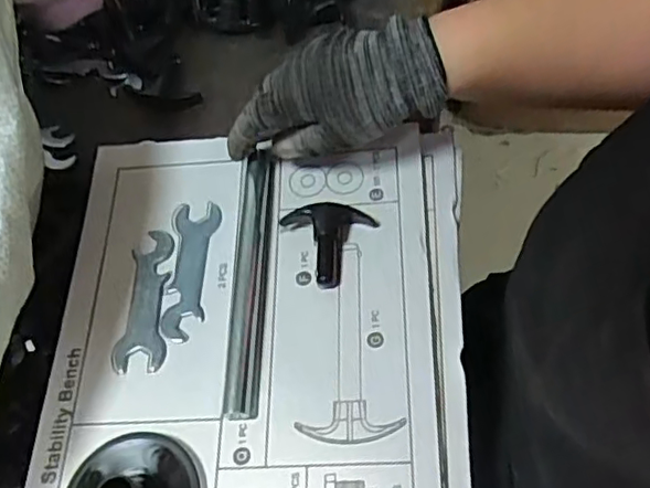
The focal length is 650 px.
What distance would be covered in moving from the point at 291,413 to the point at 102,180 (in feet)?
0.712

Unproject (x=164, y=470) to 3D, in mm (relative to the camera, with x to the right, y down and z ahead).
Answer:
(-86, 122, 355)

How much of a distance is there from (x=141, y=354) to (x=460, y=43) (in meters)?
0.260

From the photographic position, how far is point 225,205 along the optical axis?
43.1cm

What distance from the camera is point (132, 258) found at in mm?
428

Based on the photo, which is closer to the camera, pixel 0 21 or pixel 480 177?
pixel 0 21

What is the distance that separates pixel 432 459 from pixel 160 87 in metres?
0.346

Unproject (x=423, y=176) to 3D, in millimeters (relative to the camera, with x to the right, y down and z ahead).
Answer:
(65, -44, 427)

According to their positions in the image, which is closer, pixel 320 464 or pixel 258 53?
pixel 320 464

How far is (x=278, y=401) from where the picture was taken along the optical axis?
36.6 centimetres

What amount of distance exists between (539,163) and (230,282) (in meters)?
1.029

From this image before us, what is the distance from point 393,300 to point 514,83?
0.147 meters

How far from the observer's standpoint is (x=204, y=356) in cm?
38.6

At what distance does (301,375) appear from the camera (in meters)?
0.373

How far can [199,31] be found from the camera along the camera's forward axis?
1.760 feet

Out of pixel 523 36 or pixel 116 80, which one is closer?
pixel 523 36

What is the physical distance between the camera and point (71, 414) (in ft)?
1.256

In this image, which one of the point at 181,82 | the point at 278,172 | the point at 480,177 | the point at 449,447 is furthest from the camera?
the point at 480,177

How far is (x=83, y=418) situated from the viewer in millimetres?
380

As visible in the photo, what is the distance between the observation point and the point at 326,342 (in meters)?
0.381

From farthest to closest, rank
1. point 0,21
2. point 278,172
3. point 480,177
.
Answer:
point 480,177 > point 278,172 > point 0,21

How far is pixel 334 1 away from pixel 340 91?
0.638ft

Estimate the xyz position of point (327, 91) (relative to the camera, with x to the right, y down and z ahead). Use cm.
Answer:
(0.2, -8.6, 37.2)
